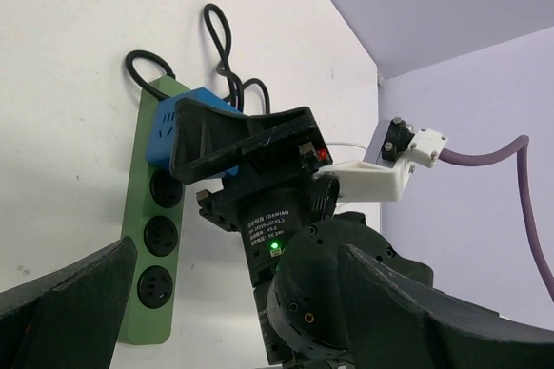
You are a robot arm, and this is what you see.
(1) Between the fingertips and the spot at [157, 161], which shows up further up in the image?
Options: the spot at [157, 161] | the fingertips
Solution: the spot at [157, 161]
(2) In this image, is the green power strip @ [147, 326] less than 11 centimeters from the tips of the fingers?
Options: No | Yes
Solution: No
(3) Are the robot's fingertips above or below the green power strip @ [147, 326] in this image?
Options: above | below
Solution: above
